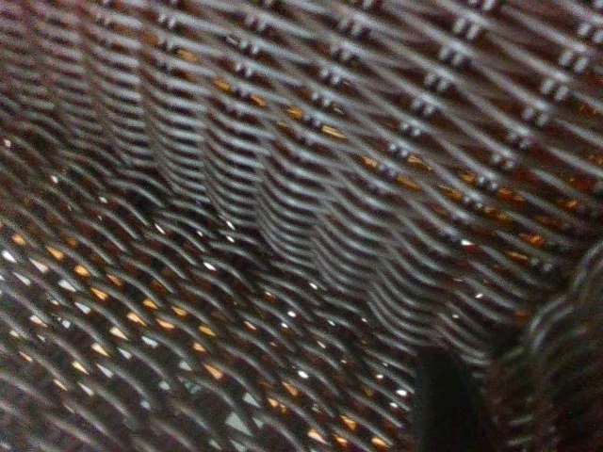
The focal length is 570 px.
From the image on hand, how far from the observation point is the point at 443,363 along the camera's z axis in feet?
0.37

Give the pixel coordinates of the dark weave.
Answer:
[282,187]
